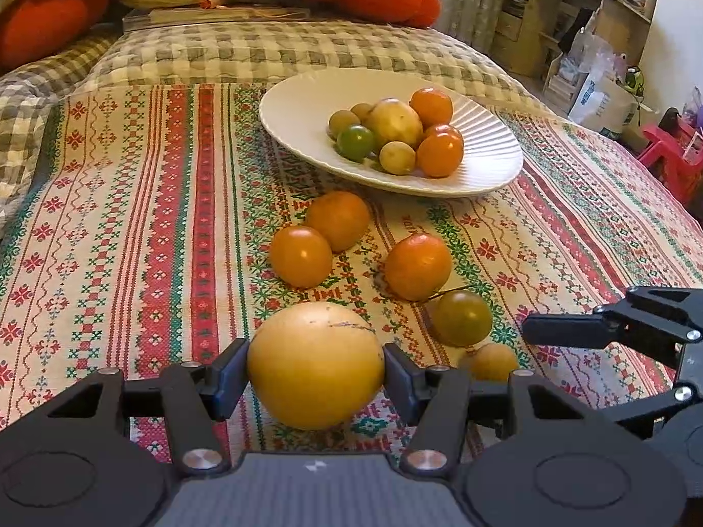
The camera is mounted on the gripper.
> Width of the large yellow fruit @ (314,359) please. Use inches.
Roughly 1.9 inches.
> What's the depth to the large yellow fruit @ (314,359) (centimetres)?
Roughly 12.3 centimetres from the viewpoint.
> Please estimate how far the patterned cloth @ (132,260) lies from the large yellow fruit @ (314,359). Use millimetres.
Somewhere around 153 millimetres.
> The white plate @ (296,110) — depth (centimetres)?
About 30.2 centimetres from the camera.
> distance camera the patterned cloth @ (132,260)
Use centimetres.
Around 22.0 centimetres.
